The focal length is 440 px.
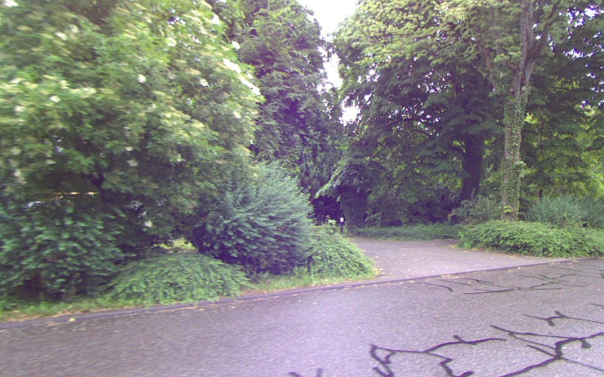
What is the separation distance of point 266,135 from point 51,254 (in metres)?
5.90

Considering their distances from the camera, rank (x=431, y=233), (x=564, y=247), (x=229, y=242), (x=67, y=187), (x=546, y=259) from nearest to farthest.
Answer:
(x=67, y=187) → (x=229, y=242) → (x=546, y=259) → (x=564, y=247) → (x=431, y=233)

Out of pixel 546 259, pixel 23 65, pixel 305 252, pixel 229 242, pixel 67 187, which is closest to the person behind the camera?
pixel 23 65

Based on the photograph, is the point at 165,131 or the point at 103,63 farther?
the point at 165,131

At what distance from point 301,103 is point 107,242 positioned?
682 centimetres

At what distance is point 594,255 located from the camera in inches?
475

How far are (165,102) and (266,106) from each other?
4753mm

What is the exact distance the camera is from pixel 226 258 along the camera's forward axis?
779cm

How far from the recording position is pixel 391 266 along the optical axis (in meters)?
9.49

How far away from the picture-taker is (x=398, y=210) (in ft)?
86.9

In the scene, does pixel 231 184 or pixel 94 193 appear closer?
pixel 94 193

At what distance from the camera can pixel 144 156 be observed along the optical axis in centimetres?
729

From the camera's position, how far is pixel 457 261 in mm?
10301

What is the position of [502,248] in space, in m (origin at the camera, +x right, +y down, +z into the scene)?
(5.93, 1.71, 12.85)

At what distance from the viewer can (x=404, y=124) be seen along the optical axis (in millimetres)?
21782

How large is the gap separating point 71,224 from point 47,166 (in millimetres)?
821

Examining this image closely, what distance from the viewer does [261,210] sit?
7.77 metres

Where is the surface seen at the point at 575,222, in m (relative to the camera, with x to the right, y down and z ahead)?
(8.14, 0.99, 12.93)

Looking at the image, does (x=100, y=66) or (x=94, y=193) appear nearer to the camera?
(x=100, y=66)

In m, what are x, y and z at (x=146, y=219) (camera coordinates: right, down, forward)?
(-2.41, 0.46, 6.75)

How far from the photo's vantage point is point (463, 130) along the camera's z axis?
17.0 m

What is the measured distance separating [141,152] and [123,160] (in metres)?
1.01

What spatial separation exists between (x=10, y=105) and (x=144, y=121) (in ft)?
5.13
